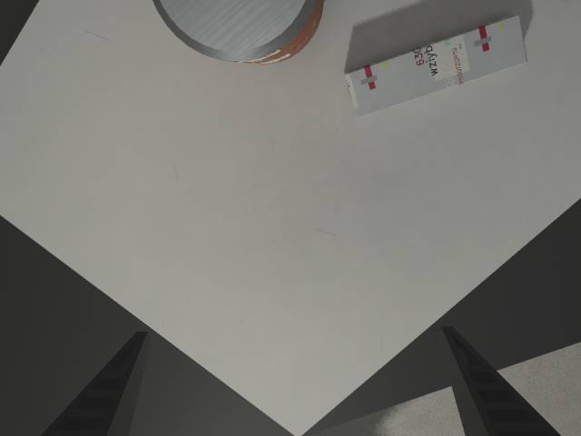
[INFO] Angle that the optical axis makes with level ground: 71 deg
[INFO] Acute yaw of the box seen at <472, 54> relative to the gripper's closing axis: 17 deg
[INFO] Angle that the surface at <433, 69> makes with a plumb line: 90 deg
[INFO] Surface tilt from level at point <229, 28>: 0 deg
